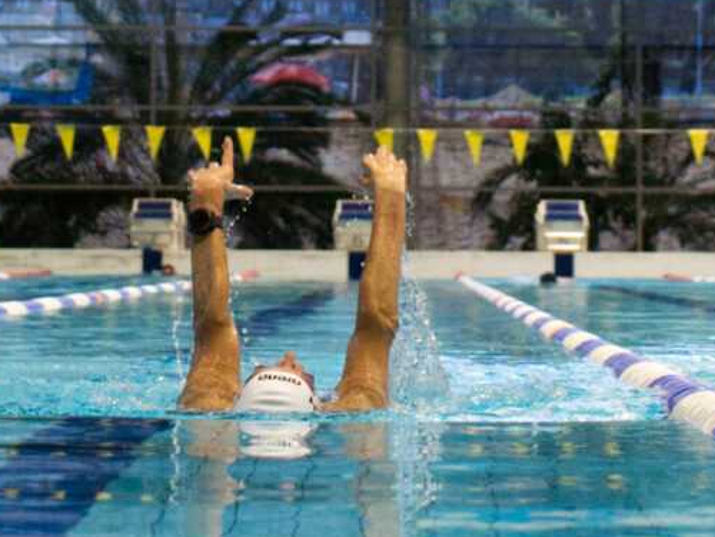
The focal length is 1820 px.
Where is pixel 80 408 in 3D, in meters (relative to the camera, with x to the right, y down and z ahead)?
(-0.73, 0.37, 4.80)

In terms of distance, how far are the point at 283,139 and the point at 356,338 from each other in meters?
14.6

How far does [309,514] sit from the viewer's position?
9.30 feet

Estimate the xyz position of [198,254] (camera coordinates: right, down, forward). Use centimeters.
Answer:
(-40, -4, 455)

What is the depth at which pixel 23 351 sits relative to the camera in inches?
278

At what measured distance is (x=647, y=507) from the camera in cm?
297

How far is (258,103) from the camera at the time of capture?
19209 millimetres

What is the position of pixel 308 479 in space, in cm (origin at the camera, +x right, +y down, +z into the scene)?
(-9, 37, 321)

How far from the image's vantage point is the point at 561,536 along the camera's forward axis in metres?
2.71

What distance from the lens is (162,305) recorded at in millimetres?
11259

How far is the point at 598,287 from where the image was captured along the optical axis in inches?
598

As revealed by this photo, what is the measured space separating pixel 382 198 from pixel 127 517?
201 cm

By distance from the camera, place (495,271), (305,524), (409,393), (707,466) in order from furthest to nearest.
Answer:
(495,271), (409,393), (707,466), (305,524)

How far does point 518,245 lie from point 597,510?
634 inches

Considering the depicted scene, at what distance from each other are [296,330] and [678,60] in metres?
11.4

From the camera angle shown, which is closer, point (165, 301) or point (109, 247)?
point (165, 301)

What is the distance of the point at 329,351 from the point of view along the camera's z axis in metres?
7.53

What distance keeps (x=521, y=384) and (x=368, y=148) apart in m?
13.3

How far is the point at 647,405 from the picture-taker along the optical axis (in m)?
4.72

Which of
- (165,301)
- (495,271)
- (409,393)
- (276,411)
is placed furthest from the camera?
(495,271)

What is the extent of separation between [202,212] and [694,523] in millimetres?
2010

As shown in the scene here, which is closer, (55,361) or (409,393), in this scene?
(409,393)

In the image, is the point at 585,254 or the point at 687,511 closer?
the point at 687,511
